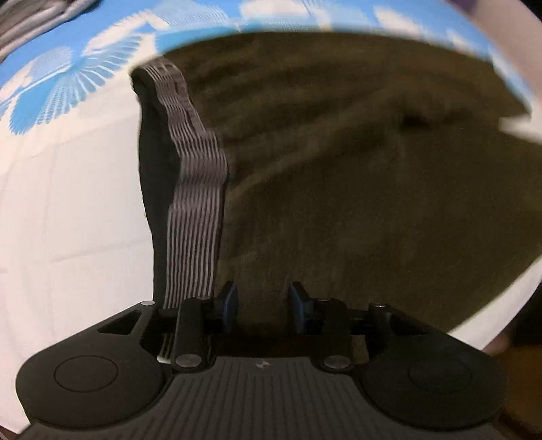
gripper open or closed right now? It's open
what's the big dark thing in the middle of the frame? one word Fabric
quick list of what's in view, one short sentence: A dark piece of folded fabric on a white surface with blue patterns, and a black gripper at the bottom.
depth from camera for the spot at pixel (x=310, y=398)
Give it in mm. 47
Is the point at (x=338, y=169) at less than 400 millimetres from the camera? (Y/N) Y
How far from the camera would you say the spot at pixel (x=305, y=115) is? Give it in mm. 219
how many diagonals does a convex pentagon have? Five diagonals
